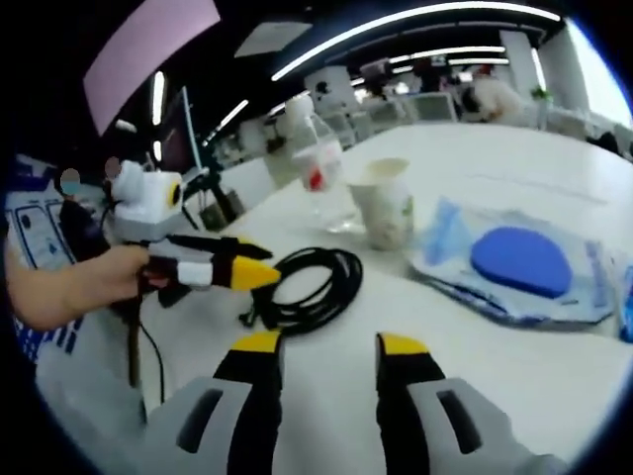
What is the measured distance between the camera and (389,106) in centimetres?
222.2

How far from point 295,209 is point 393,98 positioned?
8.661ft

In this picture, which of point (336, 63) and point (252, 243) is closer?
point (252, 243)

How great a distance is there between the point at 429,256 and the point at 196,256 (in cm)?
21.1

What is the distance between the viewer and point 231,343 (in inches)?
7.00

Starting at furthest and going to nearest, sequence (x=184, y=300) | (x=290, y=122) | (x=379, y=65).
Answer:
(x=379, y=65) → (x=184, y=300) → (x=290, y=122)

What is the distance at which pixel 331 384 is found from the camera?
0.399ft

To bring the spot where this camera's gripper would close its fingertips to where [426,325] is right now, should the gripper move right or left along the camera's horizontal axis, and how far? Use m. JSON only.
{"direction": "right", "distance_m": 0.063}

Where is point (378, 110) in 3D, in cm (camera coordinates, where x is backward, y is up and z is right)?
(-233.3, 174.4, 68.5)

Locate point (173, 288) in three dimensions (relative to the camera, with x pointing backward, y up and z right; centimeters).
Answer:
(-28.0, -7.9, -25.9)

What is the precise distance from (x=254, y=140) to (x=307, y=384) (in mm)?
5528

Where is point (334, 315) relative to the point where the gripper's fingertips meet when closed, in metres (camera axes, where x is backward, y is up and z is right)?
(-0.037, -0.005, -0.005)

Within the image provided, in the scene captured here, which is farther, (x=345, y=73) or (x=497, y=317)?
(x=345, y=73)

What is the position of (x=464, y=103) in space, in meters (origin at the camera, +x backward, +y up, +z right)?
(-1.483, 1.453, 1.446)

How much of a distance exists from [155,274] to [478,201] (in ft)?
1.264

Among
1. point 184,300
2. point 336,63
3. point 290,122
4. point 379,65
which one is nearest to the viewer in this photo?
point 290,122

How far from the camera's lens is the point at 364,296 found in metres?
0.179

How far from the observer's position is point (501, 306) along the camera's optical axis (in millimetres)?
108

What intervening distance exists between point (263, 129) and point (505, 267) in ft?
18.307

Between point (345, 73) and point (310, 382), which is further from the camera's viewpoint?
point (345, 73)

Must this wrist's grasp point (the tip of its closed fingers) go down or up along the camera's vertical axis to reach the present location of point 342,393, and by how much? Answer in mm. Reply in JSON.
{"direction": "down", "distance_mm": 46}

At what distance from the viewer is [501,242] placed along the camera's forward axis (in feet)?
0.471

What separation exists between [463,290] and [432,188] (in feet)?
0.681

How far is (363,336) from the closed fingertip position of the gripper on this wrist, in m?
0.031

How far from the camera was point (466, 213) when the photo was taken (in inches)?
7.59

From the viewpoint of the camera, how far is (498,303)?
0.364 ft

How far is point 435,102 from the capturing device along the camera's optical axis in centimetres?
149.6
